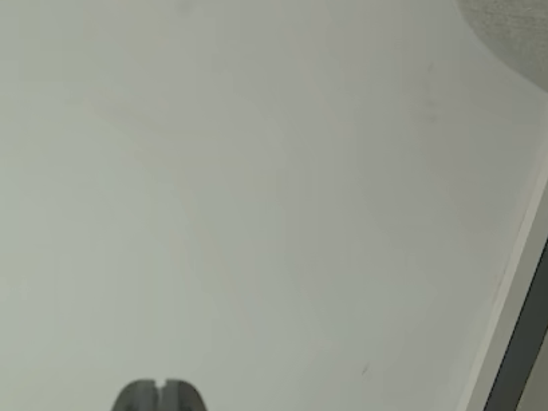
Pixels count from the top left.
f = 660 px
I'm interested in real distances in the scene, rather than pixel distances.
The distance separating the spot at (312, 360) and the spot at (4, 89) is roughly 40.8 centimetres.
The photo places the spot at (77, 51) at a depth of 58.5 centimetres.
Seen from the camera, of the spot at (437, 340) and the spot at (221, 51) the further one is the spot at (437, 340).
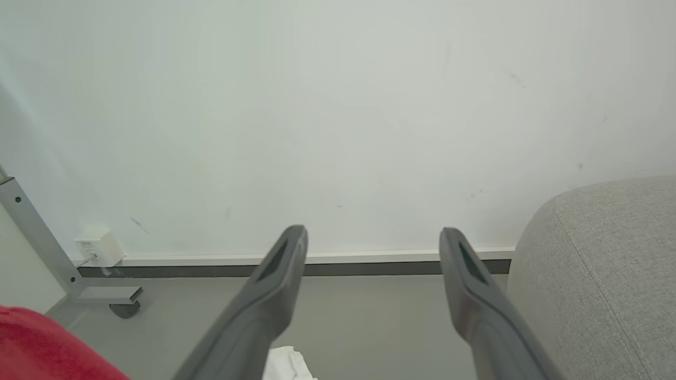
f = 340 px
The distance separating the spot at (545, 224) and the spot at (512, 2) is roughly 35.5 centimetres.
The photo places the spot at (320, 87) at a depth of 63.8 centimetres.
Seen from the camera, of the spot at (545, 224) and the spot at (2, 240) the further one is the spot at (2, 240).
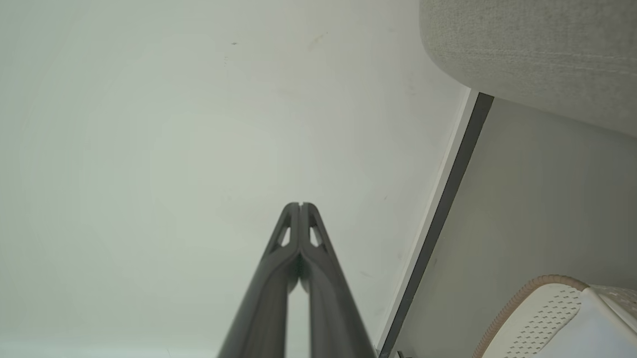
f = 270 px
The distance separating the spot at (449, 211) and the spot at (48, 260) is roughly 114.6 centimetres.
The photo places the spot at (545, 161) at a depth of 52.7 centimetres.
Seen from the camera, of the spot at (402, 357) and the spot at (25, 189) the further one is the spot at (402, 357).
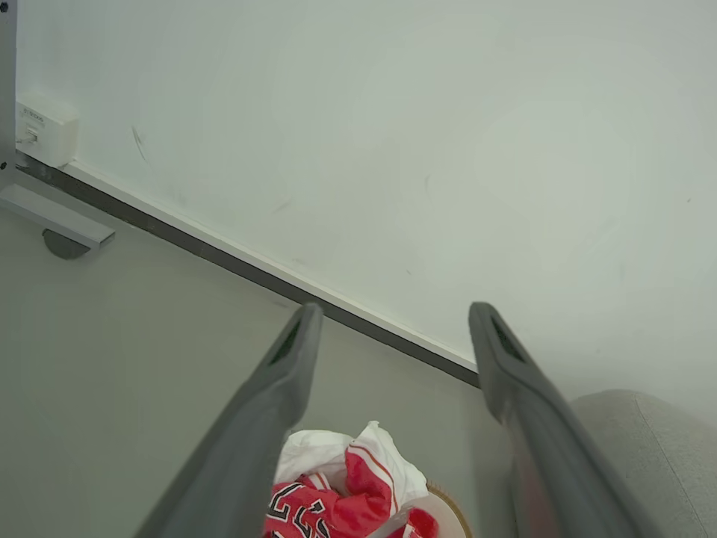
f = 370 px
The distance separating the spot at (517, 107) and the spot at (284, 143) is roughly 38.5 centimetres.
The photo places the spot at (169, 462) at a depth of 48.3 centimetres.
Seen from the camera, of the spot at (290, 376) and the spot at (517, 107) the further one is the spot at (517, 107).
